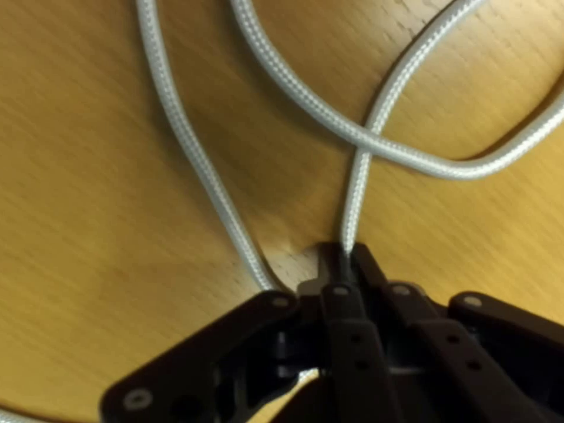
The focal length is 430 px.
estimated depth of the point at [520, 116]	6.2 in
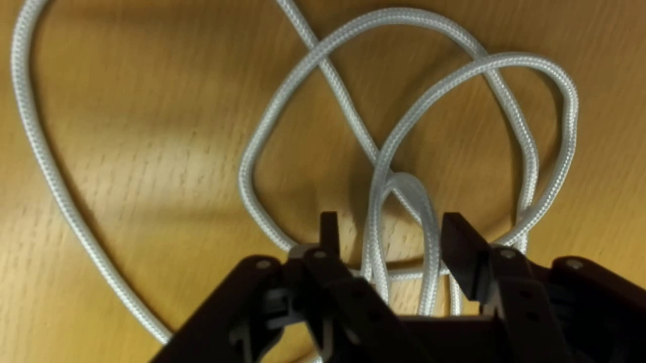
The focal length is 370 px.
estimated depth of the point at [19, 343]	6.9 in
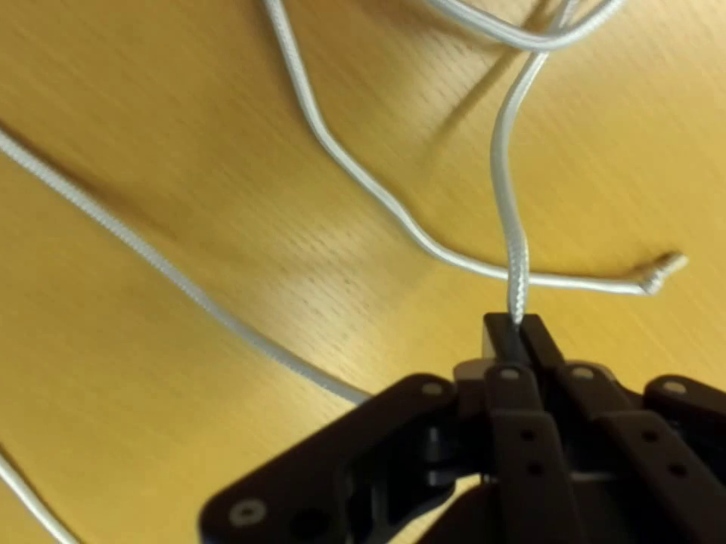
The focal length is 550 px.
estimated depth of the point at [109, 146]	9.4 in
